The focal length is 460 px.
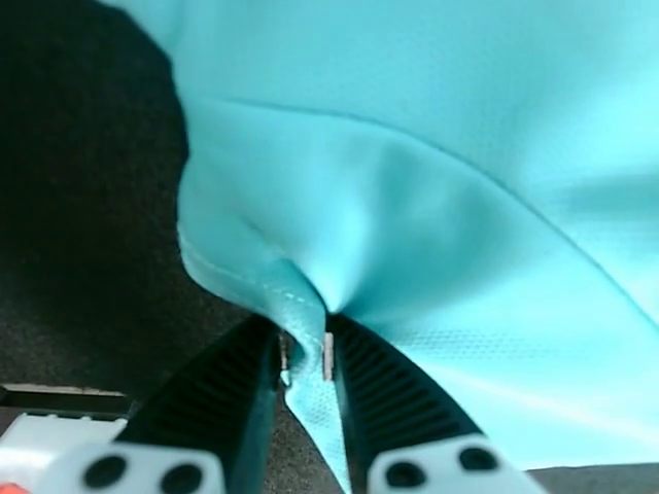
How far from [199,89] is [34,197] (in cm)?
5.2

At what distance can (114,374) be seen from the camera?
0.155 metres

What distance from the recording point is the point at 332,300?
116 mm

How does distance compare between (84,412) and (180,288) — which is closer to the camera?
(180,288)

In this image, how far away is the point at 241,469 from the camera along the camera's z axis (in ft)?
0.269

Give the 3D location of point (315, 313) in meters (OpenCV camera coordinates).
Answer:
(-0.006, 0.016, 0.115)

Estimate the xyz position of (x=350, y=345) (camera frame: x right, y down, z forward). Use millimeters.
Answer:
(2, 23, 109)

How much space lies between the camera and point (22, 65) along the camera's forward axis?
0.087 m

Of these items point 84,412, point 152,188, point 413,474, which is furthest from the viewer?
point 84,412

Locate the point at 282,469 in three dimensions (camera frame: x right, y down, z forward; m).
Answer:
(-0.022, 0.082, 0.171)

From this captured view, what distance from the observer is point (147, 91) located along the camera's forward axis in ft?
0.285

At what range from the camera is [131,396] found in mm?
163

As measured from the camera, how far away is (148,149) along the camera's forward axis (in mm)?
95

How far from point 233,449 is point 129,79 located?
69mm

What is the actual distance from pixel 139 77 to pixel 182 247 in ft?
0.133

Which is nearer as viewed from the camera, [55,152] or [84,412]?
[55,152]

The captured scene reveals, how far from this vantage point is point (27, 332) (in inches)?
5.86

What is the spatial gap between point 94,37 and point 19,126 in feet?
0.096

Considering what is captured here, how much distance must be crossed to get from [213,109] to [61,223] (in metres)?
0.052

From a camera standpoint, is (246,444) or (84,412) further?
(84,412)

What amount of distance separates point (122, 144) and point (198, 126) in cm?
1.7

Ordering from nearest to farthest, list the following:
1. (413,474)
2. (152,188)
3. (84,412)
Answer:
(413,474) → (152,188) → (84,412)

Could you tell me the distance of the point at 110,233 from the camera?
0.365 feet
